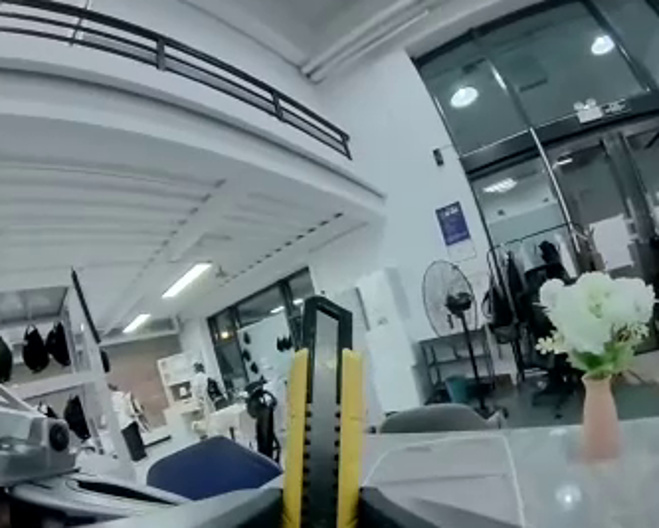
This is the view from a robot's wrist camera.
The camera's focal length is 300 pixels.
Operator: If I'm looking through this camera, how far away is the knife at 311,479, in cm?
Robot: 8.5 cm
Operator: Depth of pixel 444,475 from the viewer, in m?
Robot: 0.309 m
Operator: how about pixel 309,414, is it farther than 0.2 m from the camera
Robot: no
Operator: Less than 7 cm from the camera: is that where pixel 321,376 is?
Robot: no
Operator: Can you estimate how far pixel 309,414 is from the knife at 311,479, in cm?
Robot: 2.4 cm
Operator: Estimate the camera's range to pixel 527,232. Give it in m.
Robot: 3.191 m
